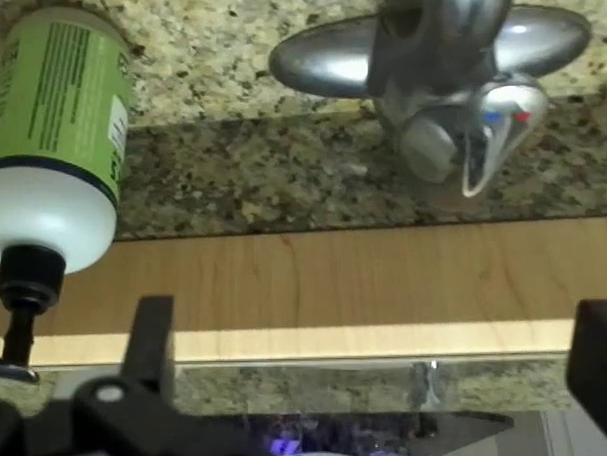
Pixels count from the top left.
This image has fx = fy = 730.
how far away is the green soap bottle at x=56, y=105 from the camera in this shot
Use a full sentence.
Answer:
Along the camera's viewing axis, the green soap bottle at x=56, y=105 is 31.9 cm out.
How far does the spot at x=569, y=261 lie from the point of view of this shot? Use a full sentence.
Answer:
In this image, the depth of the spot at x=569, y=261 is roughly 38.1 cm.
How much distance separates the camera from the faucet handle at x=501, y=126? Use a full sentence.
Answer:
The faucet handle at x=501, y=126 is at a depth of 32.7 cm.
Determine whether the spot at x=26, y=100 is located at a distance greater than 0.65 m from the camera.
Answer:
No.
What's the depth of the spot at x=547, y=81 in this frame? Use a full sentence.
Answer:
The distance from the camera to the spot at x=547, y=81 is 41.4 cm.
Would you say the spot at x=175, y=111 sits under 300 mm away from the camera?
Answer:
No.
